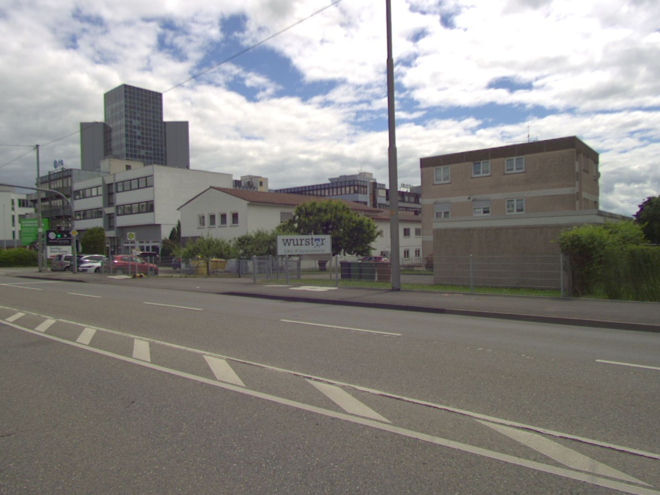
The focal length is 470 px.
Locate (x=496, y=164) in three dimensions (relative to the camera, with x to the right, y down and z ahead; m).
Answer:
(12.12, -5.88, 35.44)

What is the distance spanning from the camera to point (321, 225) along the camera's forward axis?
130 ft

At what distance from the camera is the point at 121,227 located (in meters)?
69.9

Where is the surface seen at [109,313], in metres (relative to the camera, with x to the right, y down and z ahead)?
(-5.65, 1.66, 11.67)

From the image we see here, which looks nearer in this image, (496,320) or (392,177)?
(496,320)

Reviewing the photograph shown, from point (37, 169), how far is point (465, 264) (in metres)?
34.5

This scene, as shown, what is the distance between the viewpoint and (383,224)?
62.6 m

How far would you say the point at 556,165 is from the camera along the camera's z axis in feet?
109

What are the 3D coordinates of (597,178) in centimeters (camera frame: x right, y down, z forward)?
(2117, -537, 3904)

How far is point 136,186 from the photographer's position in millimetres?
69206

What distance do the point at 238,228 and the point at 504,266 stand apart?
3076cm

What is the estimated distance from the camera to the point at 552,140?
33178mm

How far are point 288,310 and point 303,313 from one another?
0.83 meters

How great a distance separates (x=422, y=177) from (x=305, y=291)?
83.5 feet

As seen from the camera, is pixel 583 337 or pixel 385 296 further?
pixel 385 296

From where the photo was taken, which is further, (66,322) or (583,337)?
(66,322)

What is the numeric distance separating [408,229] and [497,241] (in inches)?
1940

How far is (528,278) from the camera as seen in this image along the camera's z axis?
1845cm

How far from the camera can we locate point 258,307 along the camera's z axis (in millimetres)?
13054

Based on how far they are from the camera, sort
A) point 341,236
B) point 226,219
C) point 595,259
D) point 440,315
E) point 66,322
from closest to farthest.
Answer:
point 66,322, point 440,315, point 595,259, point 341,236, point 226,219

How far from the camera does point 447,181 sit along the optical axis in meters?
37.8

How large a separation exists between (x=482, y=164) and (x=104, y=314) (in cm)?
3118

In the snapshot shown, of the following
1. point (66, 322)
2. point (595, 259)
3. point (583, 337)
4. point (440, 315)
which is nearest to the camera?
point (583, 337)
